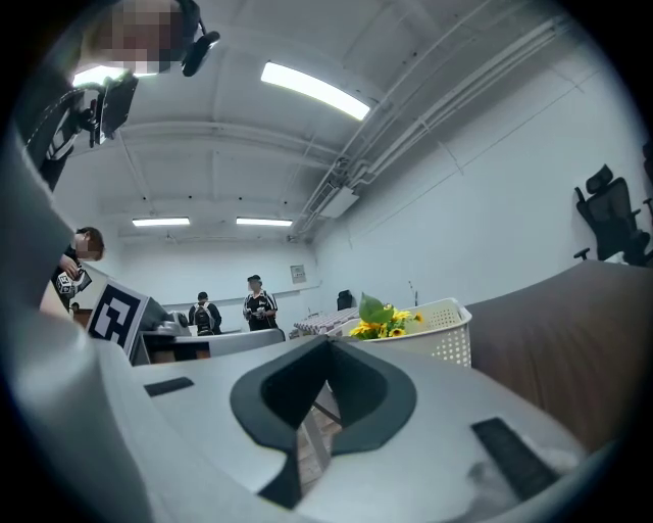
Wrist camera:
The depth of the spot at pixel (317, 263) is 490 cm.
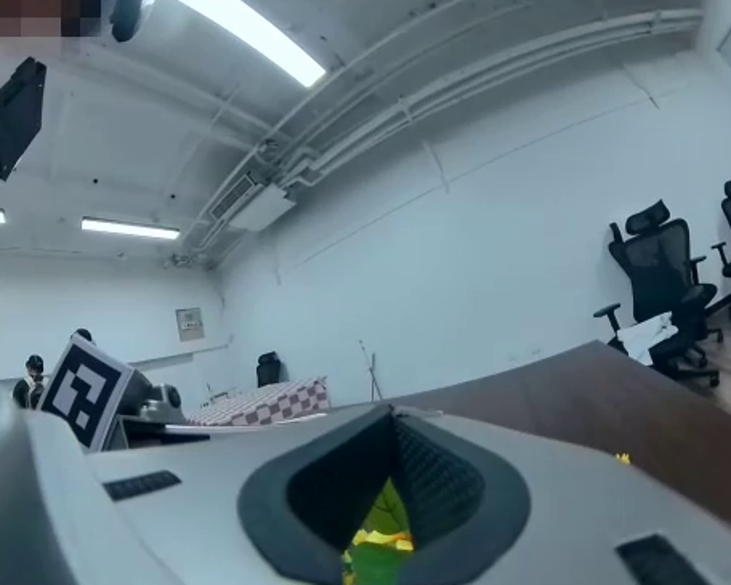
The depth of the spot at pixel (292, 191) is 286 cm.
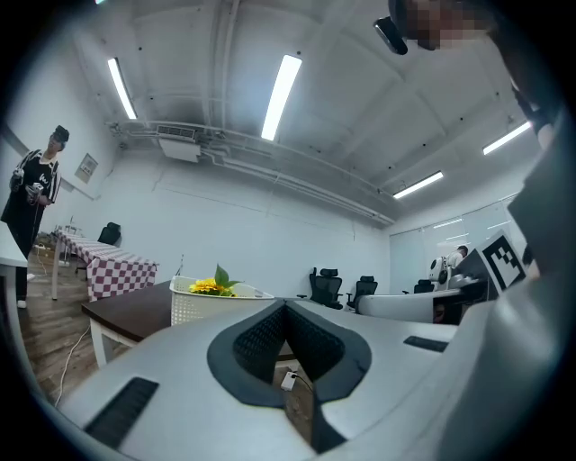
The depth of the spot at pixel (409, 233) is 300 cm.
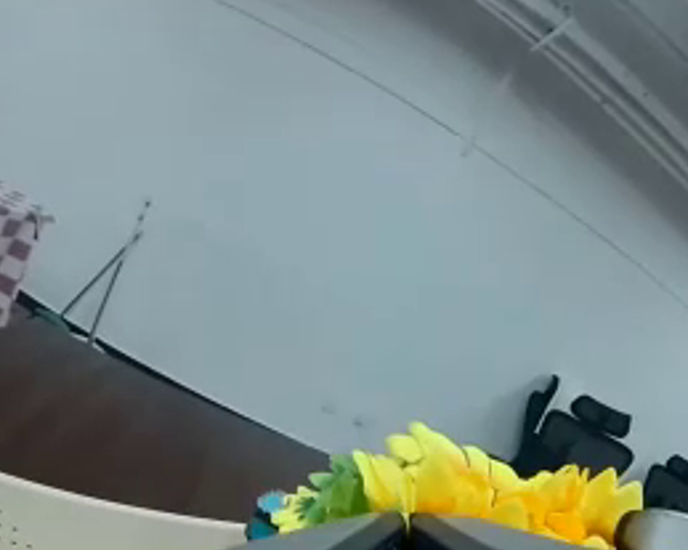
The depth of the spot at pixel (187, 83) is 213 cm.
